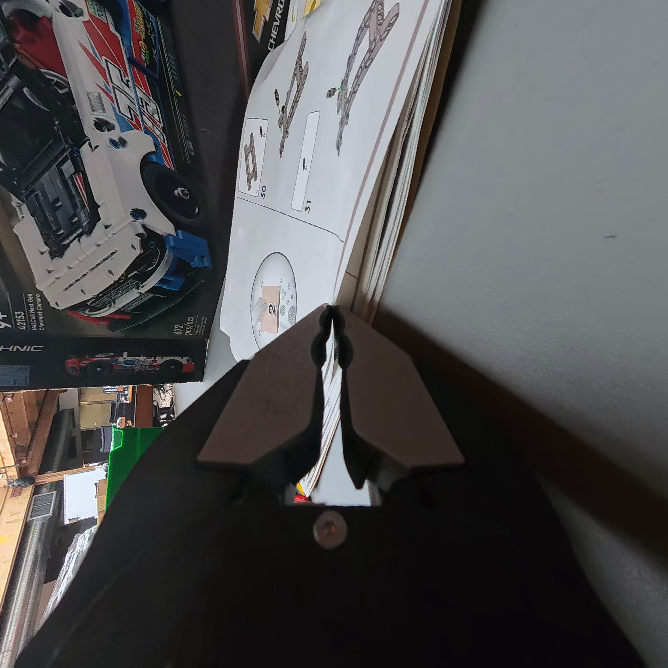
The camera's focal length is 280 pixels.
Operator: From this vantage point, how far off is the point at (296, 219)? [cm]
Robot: about 18.1 cm
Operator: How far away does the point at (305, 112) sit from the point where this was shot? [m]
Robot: about 0.168 m
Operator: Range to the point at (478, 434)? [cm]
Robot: about 7.1 cm
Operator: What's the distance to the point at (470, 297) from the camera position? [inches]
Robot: about 3.8 in
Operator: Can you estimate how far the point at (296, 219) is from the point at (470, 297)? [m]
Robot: about 0.126 m
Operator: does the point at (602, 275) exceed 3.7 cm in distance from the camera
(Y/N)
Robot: Y
